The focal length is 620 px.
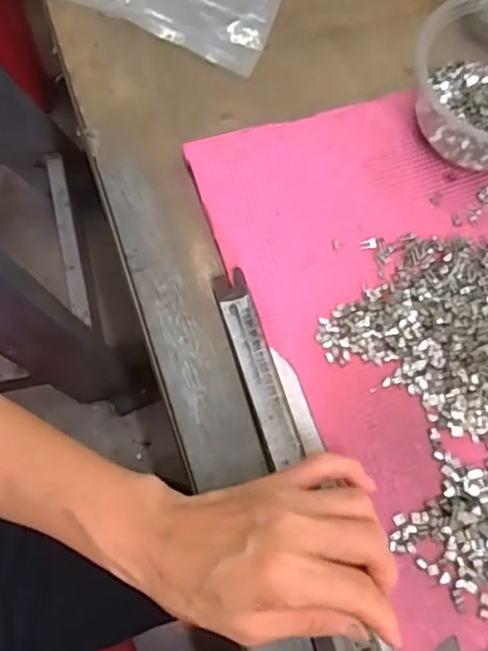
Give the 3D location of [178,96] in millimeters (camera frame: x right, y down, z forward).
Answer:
(-46, -160, 436)

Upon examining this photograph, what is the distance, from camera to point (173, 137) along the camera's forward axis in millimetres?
427

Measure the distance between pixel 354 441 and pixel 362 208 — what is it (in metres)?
0.154

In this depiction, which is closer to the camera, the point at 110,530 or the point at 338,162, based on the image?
the point at 110,530

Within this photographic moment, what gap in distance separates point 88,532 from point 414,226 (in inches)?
10.84

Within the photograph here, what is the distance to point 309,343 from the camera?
1.248 ft

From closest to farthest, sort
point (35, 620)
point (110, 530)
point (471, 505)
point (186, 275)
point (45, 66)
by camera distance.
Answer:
point (110, 530) < point (471, 505) < point (186, 275) < point (35, 620) < point (45, 66)

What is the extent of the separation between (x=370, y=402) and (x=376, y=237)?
0.359 ft

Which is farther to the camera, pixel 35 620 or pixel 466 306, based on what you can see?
pixel 35 620

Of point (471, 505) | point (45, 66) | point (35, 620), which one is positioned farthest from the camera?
point (45, 66)

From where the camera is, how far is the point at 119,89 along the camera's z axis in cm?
43.4

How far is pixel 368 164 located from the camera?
42.4cm

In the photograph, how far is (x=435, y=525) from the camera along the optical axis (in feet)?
1.155

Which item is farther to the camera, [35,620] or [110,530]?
[35,620]

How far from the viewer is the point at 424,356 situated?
380 mm

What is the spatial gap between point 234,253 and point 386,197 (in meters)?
0.113

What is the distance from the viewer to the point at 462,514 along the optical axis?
353 mm

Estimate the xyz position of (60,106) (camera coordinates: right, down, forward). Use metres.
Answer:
(-0.362, -0.431, 1.235)

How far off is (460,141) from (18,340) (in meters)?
0.612

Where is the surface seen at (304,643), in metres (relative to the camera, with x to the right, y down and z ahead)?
(0.034, 0.180, 0.345)

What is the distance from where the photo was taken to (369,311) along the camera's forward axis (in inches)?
15.24

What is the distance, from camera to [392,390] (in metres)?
0.377

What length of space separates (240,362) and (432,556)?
15.7cm
